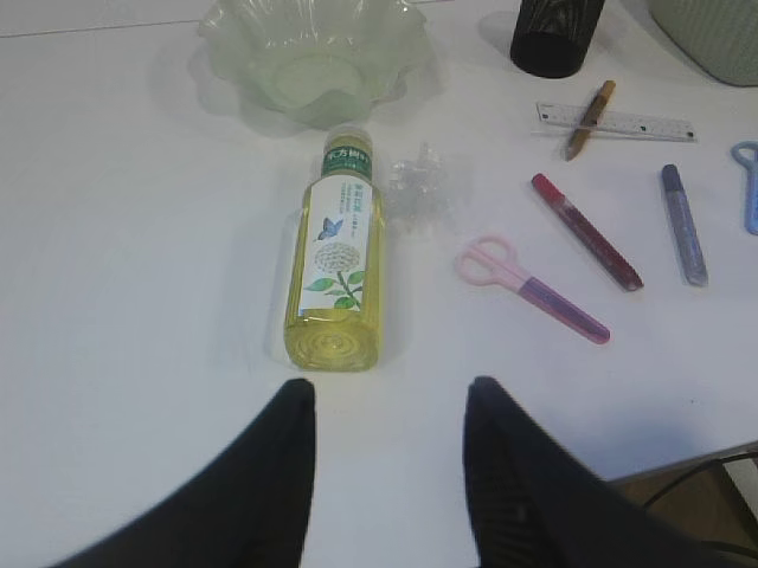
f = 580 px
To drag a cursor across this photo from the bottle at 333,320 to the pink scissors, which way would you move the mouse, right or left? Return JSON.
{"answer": "right"}

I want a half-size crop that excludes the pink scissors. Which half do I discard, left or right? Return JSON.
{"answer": "right"}

